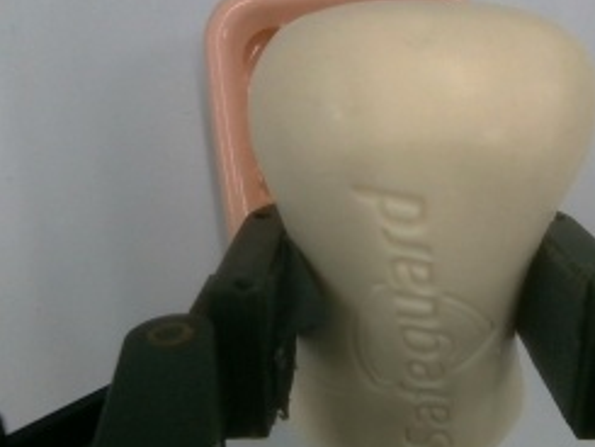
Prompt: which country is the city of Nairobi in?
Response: Nairobi is in Kenya.

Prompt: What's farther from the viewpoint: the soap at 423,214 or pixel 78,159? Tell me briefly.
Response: Pixel 78,159 is more distant.

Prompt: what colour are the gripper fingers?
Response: The gripper fingers are black or very dark.

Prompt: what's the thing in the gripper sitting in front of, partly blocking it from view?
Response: a pink tray or dish

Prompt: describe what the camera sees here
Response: A dark two-fingered gripper is holding a cream bar of Safeguard soap, with a pink dish partly visible behind it on a pale surface.

